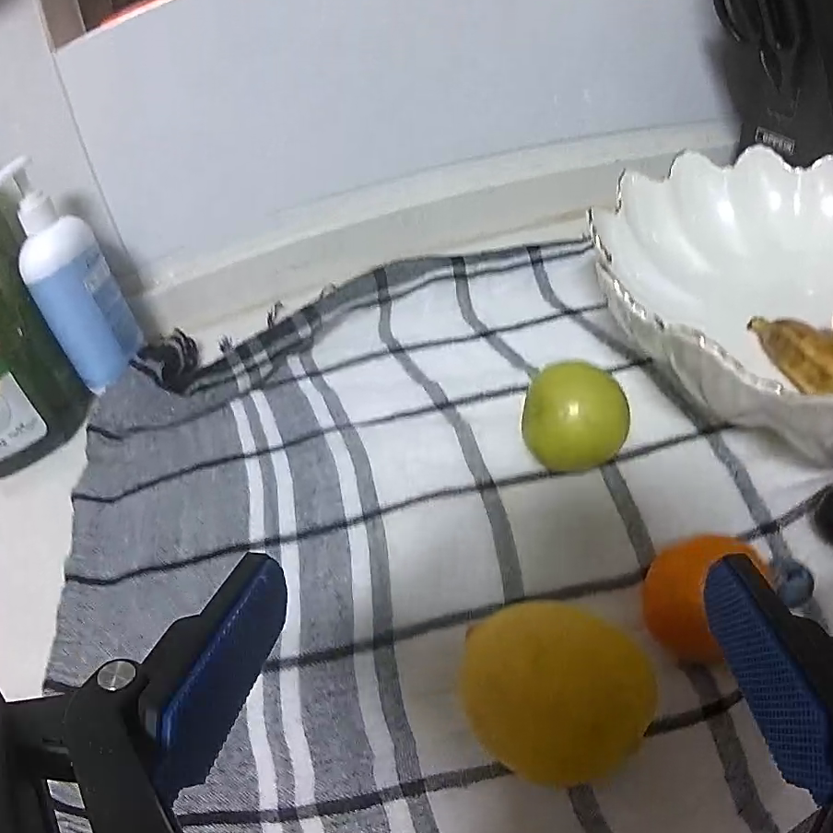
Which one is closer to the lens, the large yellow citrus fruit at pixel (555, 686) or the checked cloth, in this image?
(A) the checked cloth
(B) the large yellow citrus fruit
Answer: B
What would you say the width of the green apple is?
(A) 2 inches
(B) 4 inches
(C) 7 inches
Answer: A
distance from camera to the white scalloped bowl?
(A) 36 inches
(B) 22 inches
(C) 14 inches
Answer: C
